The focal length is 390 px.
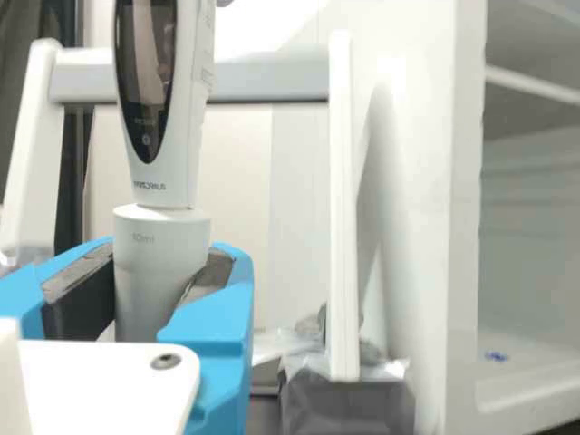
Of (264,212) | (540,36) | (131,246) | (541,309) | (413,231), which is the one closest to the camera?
(131,246)

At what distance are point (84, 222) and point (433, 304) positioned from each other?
1.170 metres

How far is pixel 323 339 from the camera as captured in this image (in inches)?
13.65

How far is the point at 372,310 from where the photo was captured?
381 millimetres

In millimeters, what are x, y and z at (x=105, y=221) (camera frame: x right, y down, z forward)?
(-575, 13, 1216)

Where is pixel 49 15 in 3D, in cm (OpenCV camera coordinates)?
(-67.5, -55.8, 110.2)

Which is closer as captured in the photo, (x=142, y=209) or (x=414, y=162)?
(x=142, y=209)

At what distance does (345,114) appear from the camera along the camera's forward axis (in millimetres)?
333

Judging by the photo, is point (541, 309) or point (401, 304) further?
point (541, 309)

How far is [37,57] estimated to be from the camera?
0.365 metres

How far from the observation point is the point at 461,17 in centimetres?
30.0

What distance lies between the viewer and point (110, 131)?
119.5 centimetres

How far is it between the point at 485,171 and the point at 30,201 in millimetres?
575

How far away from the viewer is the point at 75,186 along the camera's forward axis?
1172 mm

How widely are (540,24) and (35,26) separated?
1.213m

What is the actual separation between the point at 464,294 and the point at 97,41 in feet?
4.085

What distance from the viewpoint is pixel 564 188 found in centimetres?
50.0
